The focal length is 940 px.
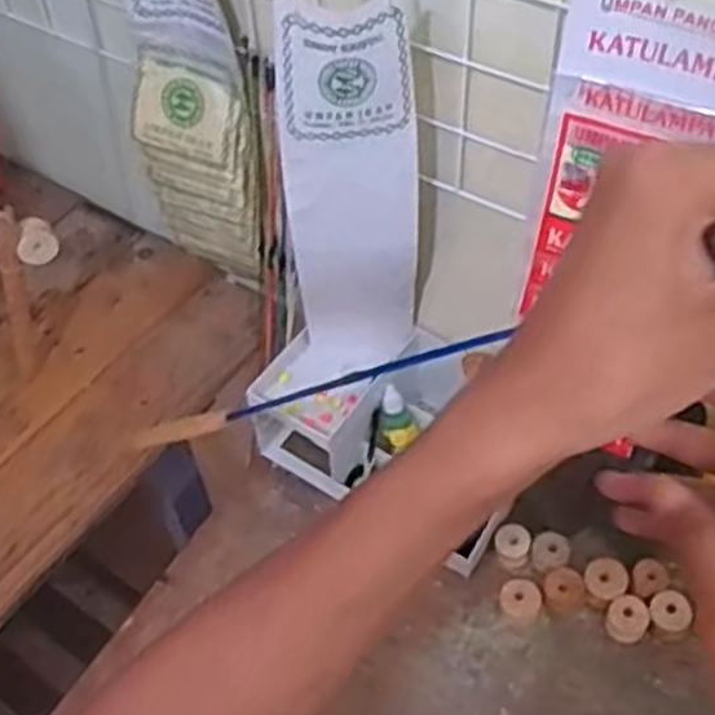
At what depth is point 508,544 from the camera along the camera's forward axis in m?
0.806

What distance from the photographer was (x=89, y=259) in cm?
94.3

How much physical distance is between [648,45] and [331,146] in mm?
211

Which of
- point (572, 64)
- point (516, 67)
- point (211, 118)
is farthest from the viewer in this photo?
point (211, 118)

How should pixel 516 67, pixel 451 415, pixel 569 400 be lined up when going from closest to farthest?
pixel 569 400 → pixel 451 415 → pixel 516 67

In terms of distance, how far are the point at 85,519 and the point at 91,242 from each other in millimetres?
319

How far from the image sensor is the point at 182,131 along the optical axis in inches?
29.64

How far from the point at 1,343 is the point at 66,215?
0.169 meters

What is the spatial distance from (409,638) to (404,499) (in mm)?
516

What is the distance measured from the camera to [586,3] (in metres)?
0.489

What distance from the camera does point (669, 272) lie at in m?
0.259

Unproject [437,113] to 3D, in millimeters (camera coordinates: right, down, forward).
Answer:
(57, -173, 650)

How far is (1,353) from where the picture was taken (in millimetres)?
866

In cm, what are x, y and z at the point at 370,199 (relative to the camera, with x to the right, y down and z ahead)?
(1.0, -11.2, 65.5)

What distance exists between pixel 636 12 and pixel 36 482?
1.903ft

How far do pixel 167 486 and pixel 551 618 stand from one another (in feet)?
1.279

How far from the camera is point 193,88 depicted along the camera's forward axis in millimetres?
733

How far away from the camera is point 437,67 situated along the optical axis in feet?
2.076

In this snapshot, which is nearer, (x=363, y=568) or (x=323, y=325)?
(x=363, y=568)

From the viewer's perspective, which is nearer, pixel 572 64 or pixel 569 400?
pixel 569 400

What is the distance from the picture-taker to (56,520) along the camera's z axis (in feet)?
2.512

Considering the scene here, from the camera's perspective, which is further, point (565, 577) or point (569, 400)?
point (565, 577)

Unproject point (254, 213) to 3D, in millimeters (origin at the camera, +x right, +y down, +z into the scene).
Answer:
(-86, -122, 790)
